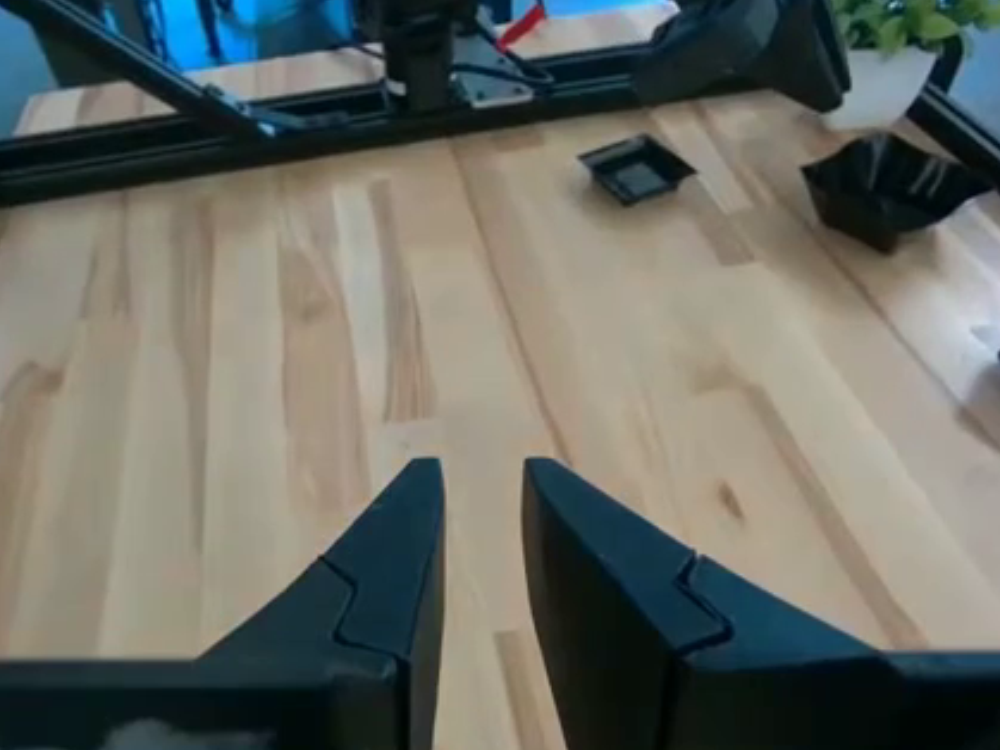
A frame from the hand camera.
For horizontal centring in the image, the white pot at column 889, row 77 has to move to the left.
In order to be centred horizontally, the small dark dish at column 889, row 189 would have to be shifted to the left.
